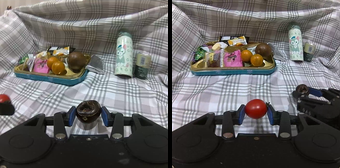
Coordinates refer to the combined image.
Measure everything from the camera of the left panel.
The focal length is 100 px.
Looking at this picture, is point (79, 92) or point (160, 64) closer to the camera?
point (79, 92)

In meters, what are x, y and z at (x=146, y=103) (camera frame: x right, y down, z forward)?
(0.164, 0.052, 0.211)

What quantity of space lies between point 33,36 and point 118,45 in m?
0.444

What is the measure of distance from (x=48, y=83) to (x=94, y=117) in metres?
0.197

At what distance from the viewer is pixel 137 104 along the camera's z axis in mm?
214

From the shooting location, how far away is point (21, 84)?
0.877 ft

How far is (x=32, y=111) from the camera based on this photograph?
0.651 feet

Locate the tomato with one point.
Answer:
(2, 98)

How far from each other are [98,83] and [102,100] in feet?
0.230

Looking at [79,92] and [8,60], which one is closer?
[79,92]

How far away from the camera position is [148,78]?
31.4 cm

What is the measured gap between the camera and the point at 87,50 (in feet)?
1.413

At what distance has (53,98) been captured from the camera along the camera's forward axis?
0.231 metres

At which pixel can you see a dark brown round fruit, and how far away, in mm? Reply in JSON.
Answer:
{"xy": [88, 111], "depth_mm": 132}

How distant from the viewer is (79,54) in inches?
11.96

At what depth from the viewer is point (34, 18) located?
0.350 m

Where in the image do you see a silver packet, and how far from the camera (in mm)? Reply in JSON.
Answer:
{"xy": [96, 64], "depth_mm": 341}

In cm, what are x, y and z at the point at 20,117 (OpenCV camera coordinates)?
(-14.9, 7.6, 18.0)

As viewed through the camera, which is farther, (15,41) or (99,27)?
(15,41)

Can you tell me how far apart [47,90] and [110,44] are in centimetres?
31.9
